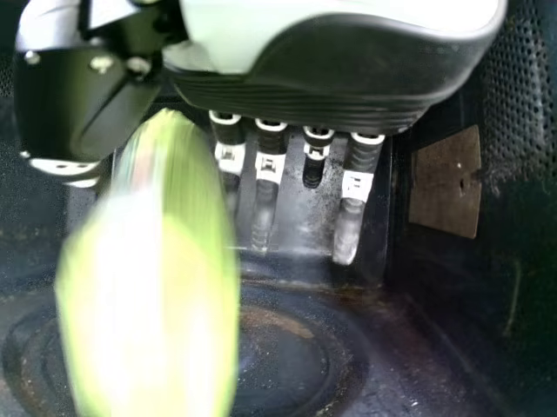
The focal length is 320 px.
Input: Is the spot at pixel (290, 361) nearer the camera than the spot at pixel (284, 339) is?
Options: Yes | No
Output: Yes
Input: I'd like to know which is nearer the camera: the spot at pixel (530, 252) or the spot at pixel (492, 233).
Options: the spot at pixel (492, 233) | the spot at pixel (530, 252)
Output: the spot at pixel (530, 252)
Input: For the log: distance between the spot at pixel (490, 82) and the spot at pixel (492, 233)?
Output: 7cm
Input: Report the point-to-point distance between the spot at pixel (530, 252) and the spot at pixel (473, 73).
Options: 3cm | 9cm | 5cm
Output: 9cm
Input: What's the distance from my viewpoint to the spot at pixel (473, 73)?
Options: 14cm | 9cm
Output: 14cm
Input: Calculate the distance from the spot at pixel (284, 339) to the spot at pixel (290, 361).
Options: 3cm | 2cm | 6cm
Output: 3cm
Input: camera to the spot at pixel (358, 378) distance pls
Options: 25cm | 8cm | 14cm
Output: 14cm
Input: Find the depth of the spot at pixel (490, 82).
Options: 6cm | 12cm
Output: 12cm
